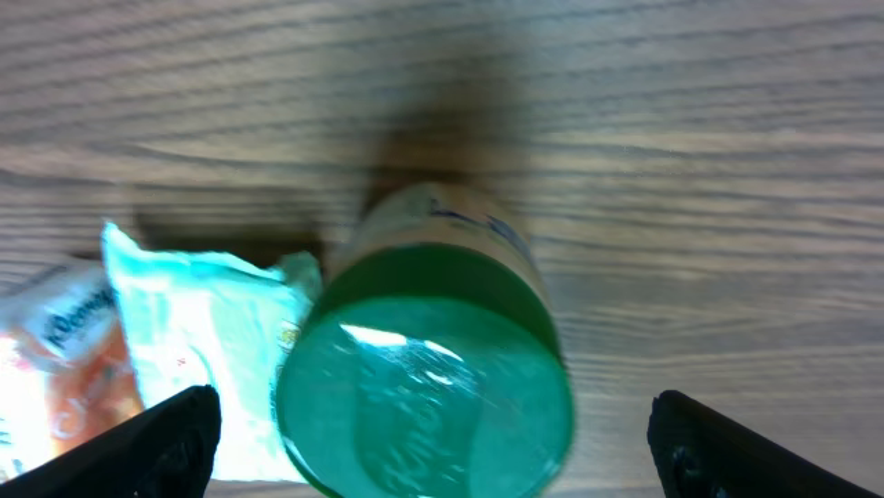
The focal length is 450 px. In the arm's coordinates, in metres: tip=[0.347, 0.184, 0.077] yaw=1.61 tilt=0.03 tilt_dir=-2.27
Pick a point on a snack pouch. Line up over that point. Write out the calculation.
Snack pouch: at (69, 389)
Where the gripper would land: (437, 411)
Offset right in the image ≈ -0.131 m
Offset up in the image ≈ -0.038 m, after correcting for the viewing angle (in raw pixels, the point is above the landing spot)
Image right, in the arm's axes = (cos(yaw), sin(yaw)) = (cos(1.61), sin(1.61)) = (-0.039, 0.999)
Image up, in the arm's axes = (-sin(yaw), cos(yaw)) = (-0.999, -0.039)
Move = offset right · image right + offset up · image up = -0.131 · (-0.039, 0.999) + (-0.038) · (-0.999, -0.039) = (0.043, -0.129) m
New position = tip + move = (0.347, 0.184) + (0.043, -0.129) = (0.390, 0.055) m
Distance to move = √(0.043² + (-0.129)²) = 0.136 m
Lined up already (within 0.02 m)? 0.136 ≥ 0.02, so no
